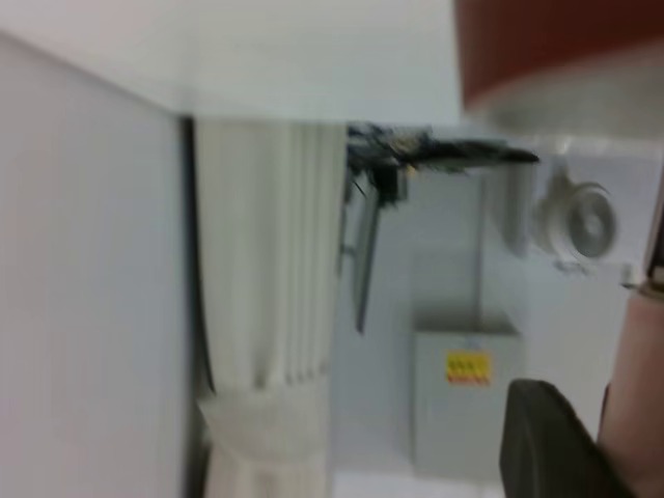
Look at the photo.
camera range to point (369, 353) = 9.5 feet
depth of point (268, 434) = 2.5 feet
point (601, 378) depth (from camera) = 9.1 feet
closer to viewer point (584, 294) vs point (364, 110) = Point (364, 110)
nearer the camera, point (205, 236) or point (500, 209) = Point (205, 236)
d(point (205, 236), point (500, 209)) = 7.4 feet
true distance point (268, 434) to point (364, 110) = 1.3 feet
